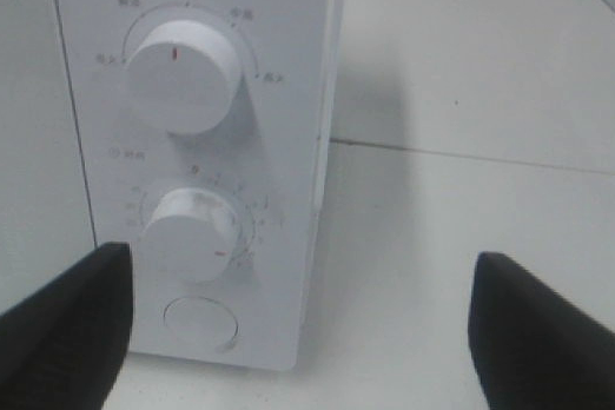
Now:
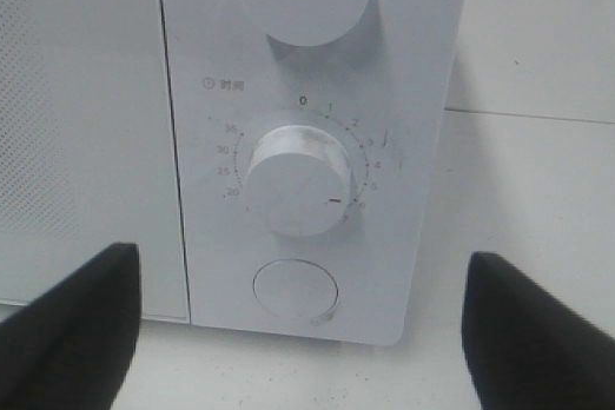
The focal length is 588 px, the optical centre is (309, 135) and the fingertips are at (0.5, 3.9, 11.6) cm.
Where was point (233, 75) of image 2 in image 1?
[135, 148]
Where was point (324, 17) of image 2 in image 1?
[197, 113]
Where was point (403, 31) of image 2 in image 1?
[273, 119]
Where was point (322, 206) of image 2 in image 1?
[210, 258]
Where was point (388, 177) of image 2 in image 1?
[271, 232]
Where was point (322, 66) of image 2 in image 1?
[209, 144]
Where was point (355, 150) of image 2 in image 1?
[242, 210]
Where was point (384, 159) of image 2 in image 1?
[267, 218]
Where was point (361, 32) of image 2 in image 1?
[238, 119]
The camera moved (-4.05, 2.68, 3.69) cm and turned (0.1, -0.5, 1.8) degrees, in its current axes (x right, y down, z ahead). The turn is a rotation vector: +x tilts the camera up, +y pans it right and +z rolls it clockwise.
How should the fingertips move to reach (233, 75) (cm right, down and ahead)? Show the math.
Match in image 1: (135, 148)
Lens distortion: small
With the camera's turn undone = (135, 148) rotated by (-0.1, 0.5, -1.8) degrees = (141, 154)
Disparity in x = 141 - 233 = -92 px
Pixels from centre = 141 - 309 = -168 px
Depth = (focal length * move right - pixels from centre * move ahead) / disparity = (588 * (-4.05) - (-168) * 3.69) / (-92) = (-2381.4 - (-619.92)) / (-92) = -1761.48 / (-92) = 19.1 cm
Right of the camera = (x - centre x) * depth / focal length = (233 - 309) * 19.1 / 588 = -2.5 cm
Down from the camera = (y - centre y) * depth / focal length = (75 - 135) * 19.1 / 588 = -1.9 cm
From the fingertips = (right, down, depth) - fingertips = (-2.5, -1.9, 19.1) - (0.5, 3.9, 11.6) = (-3.0, -5.8, 7.5) cm
Between the fingers? no
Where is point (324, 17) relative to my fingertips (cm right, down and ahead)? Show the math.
Match in image 1: (197, 113)
Lens distortion: small
With the camera's turn undone = (197, 113) rotated by (-0.1, 0.5, -1.8) degrees = (202, 118)
Disparity in x = 202 - 324 = -122 px
Pixels from centre = 202 - 309 = -107 px
Depth = (focal length * move right - pixels from centre * move ahead) / disparity = (588 * (-4.05) - (-107) * 3.69) / (-122) = (-2381.4 - (-394.83)) / (-122) = -1986.57 / (-122) = 16.3 cm
Right of the camera = (x - centre x) * depth / focal length = (324 - 309) * 16.3 / 588 = 0.4 cm
Down from the camera = (y - centre y) * depth / focal length = (17 - 135) * 16.3 / 588 = -3.3 cm
From the fingertips = (right, down, depth) - fingertips = (0.4, -3.3, 16.3) - (0.5, 3.9, 11.6) = (-0.1, -7.2, 4.7) cm
Between the fingers? no
